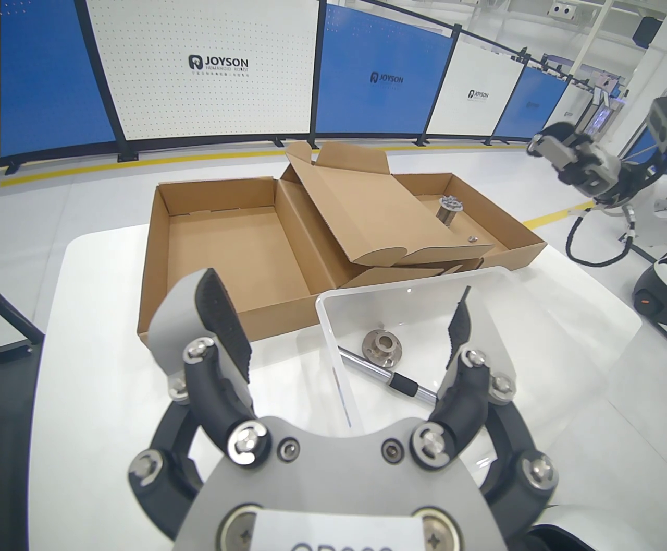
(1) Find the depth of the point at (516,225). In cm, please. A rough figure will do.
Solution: 55 centimeters or so.
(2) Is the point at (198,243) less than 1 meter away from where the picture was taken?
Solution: yep
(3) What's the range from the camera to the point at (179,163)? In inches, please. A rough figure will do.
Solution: The depth is 70 inches.
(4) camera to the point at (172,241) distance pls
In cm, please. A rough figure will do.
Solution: Estimated at 45 centimeters.
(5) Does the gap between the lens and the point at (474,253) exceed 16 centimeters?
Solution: yep
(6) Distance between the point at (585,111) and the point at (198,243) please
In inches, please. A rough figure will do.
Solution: The distance is about 215 inches.
